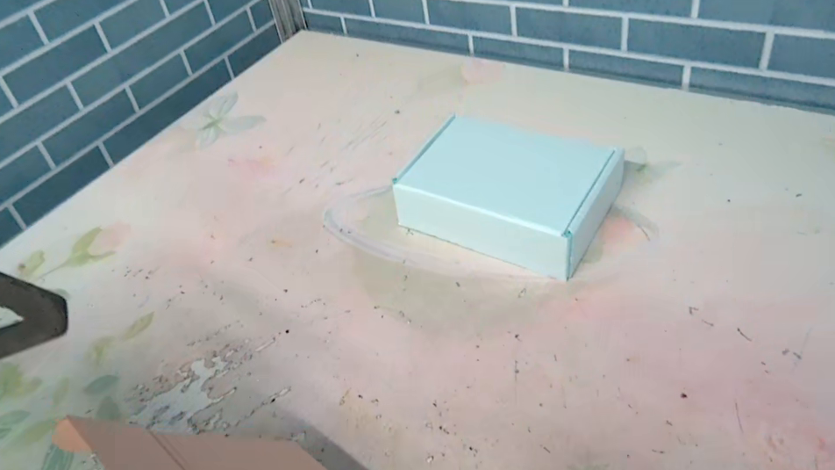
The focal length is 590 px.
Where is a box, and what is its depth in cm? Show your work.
Pixel: (506, 191)
Edge pixels: (483, 253), (524, 131)
Apparent span = √((524 − 483)² + (253 − 131)²) = 129 px
True span ≈ 10.6 cm
Distance = focal length × true span ÷ apparent span = 590 × 10.6 ÷ 129 = 48.5 cm
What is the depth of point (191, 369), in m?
0.451
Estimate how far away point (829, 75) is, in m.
0.520
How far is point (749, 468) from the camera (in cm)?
31.6
